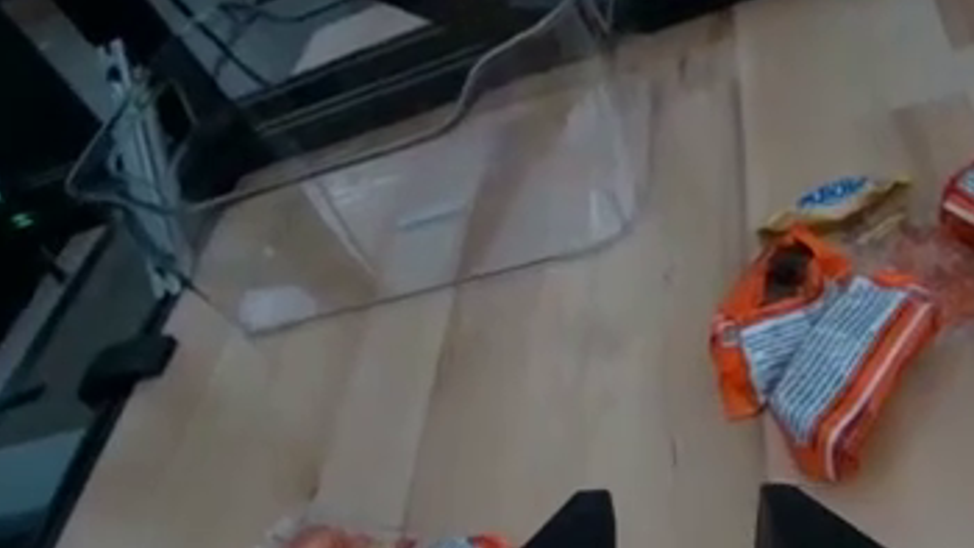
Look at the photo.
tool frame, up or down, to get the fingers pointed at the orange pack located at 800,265 down
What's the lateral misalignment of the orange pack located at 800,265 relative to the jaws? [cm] right 6.7 cm
